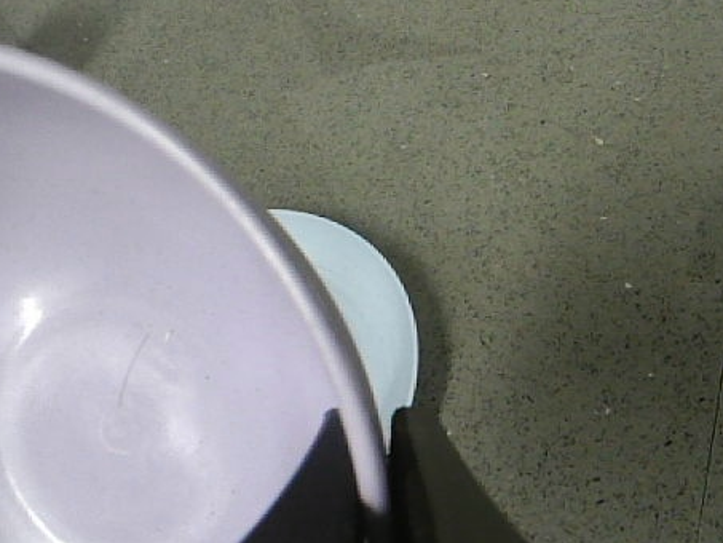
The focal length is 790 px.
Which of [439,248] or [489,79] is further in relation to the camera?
[489,79]

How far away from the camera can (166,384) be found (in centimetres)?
15.4

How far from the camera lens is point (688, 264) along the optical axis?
42.9 cm

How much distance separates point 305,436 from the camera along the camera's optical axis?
0.450 ft

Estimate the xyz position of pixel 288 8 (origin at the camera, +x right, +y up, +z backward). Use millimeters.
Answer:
(-60, 216, -651)

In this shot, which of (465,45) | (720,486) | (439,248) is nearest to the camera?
(720,486)

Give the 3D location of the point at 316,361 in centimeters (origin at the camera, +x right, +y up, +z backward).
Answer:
(-0.7, -1.5, -13.1)

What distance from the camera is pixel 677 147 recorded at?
0.474 meters

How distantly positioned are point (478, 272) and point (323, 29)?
0.271 m

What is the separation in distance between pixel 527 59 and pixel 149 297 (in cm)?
45.3

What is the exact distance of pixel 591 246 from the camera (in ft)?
1.480

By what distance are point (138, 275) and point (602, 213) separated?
0.365 meters

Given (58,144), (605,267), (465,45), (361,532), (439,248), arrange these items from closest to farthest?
(361,532) < (58,144) < (605,267) < (439,248) < (465,45)

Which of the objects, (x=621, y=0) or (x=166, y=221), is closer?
(x=166, y=221)

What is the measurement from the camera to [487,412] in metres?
0.412

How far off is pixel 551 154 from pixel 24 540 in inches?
15.93

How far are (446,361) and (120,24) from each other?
1.491ft

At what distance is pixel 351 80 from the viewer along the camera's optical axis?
1.914 ft

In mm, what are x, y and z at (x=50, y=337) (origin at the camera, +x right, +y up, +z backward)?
(-62, -13, -160)

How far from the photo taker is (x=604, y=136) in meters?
0.493

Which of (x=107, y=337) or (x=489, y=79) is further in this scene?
(x=489, y=79)

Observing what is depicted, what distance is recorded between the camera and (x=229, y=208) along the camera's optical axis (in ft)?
0.367

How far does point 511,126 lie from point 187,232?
0.410 metres
